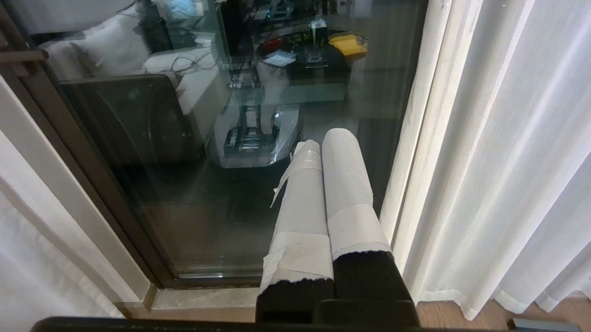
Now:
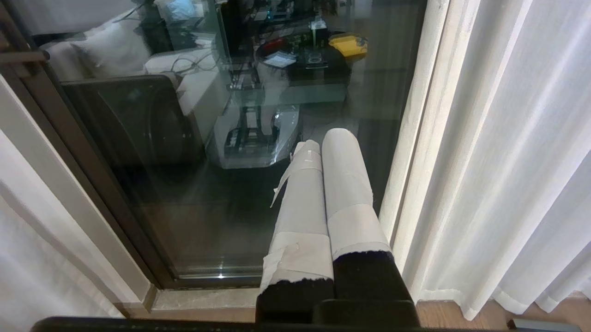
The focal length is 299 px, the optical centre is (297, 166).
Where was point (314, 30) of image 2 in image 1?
[314, 29]
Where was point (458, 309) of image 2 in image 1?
[459, 309]
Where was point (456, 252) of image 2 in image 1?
[456, 252]
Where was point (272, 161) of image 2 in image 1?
[272, 161]
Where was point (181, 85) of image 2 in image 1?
[181, 84]
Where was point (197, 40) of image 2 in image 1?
[197, 39]
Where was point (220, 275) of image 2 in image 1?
[220, 275]
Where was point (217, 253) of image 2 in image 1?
[217, 253]
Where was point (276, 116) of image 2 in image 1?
[276, 115]
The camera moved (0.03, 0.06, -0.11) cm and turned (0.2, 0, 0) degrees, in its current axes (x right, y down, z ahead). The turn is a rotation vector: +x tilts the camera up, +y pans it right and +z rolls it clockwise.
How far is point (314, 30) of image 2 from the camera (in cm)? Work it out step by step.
Same point in image 1: (314, 29)
Lens distortion: small
Corrected for the turn = (314, 29) rotated by (-0.2, 0, 0) degrees = (314, 30)
Parallax in x = 314 - 314 = 0 px, too small to triangulate
Depth by eye ~ 63.9 cm
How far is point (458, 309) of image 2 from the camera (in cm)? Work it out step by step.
Same point in image 1: (459, 309)
Lens distortion: small
Corrected for the turn = (459, 309) rotated by (-0.2, 0, 0) degrees = (459, 310)
Parallax in x = 459 - 458 = 1 px, too small to triangulate
Depth by eye ~ 111.4 cm
